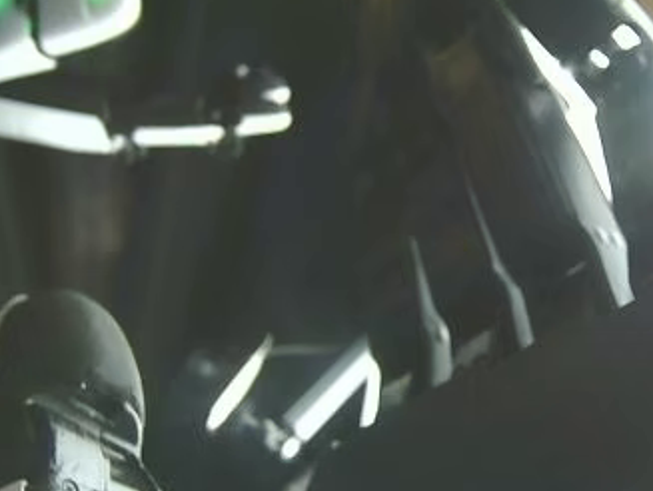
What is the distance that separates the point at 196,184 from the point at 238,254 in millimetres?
97

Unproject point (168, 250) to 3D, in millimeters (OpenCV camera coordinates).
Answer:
(-183, 6, 828)

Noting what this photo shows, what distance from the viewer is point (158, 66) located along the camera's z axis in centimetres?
75.5

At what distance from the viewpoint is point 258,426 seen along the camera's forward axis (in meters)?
0.515

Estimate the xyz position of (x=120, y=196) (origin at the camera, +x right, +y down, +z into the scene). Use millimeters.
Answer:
(-228, -55, 800)

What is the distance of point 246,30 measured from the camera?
2.450ft

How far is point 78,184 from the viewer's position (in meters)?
0.790

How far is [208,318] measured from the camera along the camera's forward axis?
863 millimetres

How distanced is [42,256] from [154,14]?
0.988ft

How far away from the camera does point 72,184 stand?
0.790 m

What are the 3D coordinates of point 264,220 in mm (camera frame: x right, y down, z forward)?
(-73, -30, 822)

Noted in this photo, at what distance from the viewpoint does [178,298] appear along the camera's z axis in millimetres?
850

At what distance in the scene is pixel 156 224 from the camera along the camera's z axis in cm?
81.4

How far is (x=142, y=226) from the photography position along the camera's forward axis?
0.815 m
